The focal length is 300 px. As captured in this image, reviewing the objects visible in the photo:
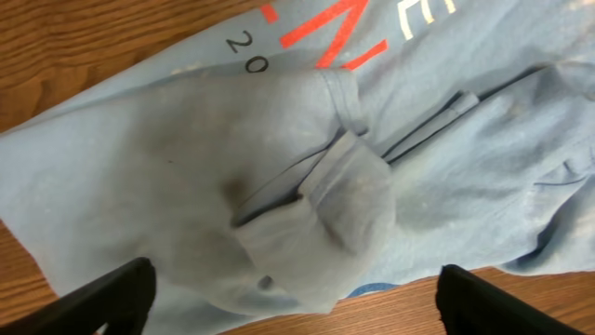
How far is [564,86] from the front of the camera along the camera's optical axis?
0.656ft

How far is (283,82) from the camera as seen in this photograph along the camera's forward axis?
0.191 meters

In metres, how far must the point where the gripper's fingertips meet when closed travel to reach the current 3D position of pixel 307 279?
0.116

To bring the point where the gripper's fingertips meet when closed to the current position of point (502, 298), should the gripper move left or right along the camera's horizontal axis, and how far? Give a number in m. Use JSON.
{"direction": "right", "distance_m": 0.049}

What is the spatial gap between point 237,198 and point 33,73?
146 millimetres

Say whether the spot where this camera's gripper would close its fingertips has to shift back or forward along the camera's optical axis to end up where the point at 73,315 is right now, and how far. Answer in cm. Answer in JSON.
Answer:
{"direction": "back", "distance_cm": 3.3}

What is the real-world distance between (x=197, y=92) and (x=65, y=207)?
125 millimetres

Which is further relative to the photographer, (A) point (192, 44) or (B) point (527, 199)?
(B) point (527, 199)

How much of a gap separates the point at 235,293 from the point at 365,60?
0.195 metres

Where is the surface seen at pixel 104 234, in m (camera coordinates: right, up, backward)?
(-0.140, -0.048, -0.216)

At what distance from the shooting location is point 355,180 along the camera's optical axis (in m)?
0.207

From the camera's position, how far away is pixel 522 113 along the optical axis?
201 mm

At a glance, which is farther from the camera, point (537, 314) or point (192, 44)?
point (192, 44)

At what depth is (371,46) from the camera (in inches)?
7.37

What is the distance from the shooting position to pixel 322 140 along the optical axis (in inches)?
8.02

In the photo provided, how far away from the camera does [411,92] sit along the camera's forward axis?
0.197m

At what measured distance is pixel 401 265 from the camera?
0.730ft

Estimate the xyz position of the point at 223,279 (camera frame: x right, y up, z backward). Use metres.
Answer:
(-0.058, -0.086, -0.232)

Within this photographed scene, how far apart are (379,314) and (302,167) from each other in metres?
0.145

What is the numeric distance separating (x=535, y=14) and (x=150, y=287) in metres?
0.253

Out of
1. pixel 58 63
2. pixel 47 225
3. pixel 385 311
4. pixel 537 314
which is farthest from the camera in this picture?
pixel 385 311

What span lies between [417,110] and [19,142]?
25.8 cm

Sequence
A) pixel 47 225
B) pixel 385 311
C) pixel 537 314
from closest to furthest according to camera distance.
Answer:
1. pixel 537 314
2. pixel 47 225
3. pixel 385 311

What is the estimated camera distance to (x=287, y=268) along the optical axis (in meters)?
0.206

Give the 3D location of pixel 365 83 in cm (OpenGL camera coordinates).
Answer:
(4.3, 5.5, -19.4)

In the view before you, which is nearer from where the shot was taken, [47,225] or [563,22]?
[563,22]

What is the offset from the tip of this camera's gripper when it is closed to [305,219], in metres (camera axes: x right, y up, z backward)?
(0.005, -0.001, -0.109)
